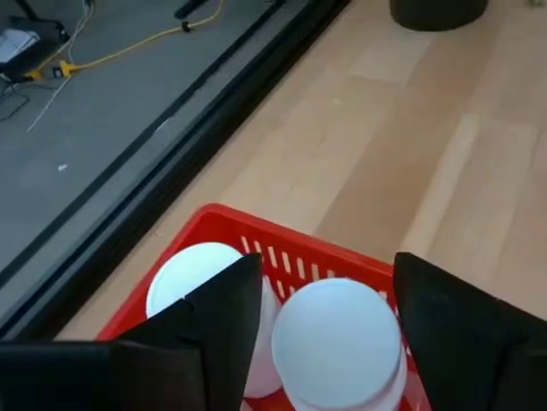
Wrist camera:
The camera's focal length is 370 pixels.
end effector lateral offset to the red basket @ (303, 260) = Left: 0.7 cm.
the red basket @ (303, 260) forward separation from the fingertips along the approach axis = 2.9 cm.
